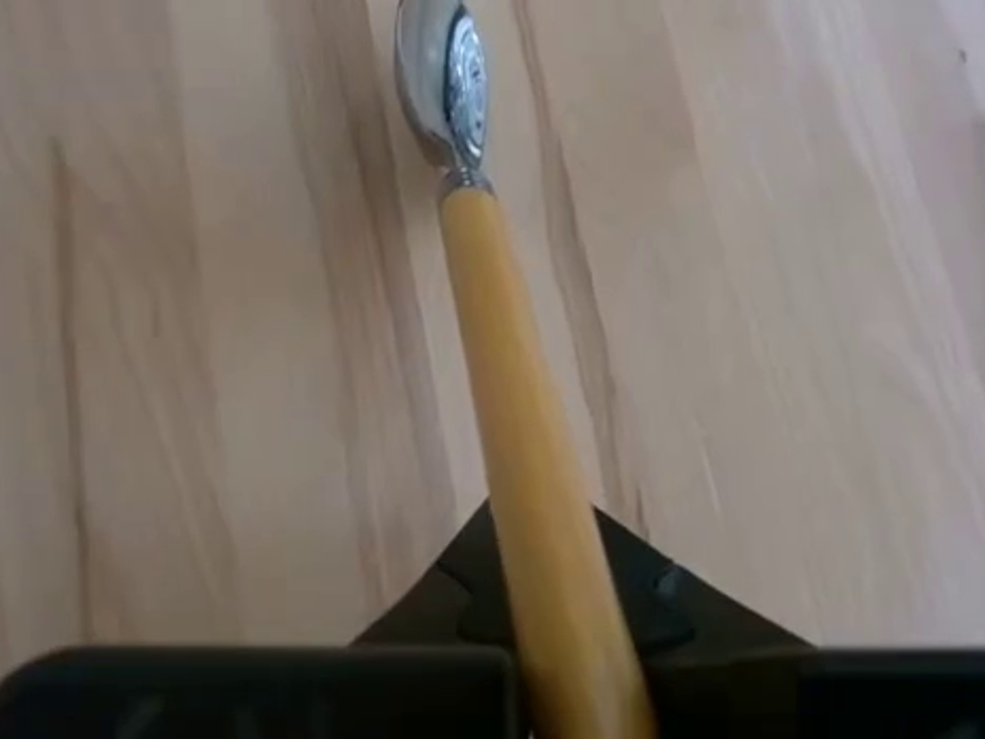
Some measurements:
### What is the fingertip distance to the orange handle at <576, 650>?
2.0 inches, roughly.

